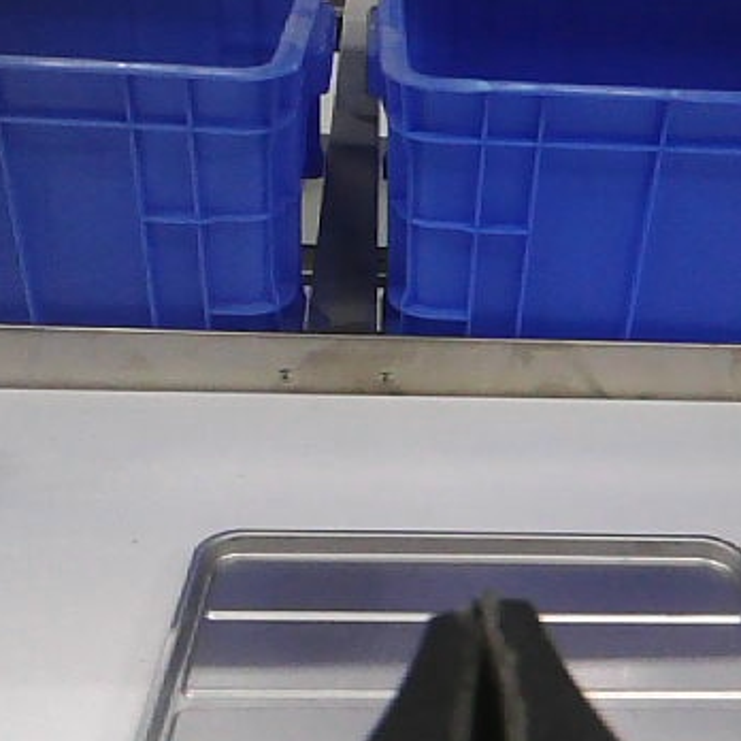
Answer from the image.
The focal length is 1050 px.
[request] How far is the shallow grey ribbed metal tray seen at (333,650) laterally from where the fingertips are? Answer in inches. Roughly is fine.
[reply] 2 in to the left
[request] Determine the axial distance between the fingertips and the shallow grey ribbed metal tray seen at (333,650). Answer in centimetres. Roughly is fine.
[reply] 24 cm
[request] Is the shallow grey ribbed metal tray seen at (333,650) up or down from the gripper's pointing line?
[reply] down
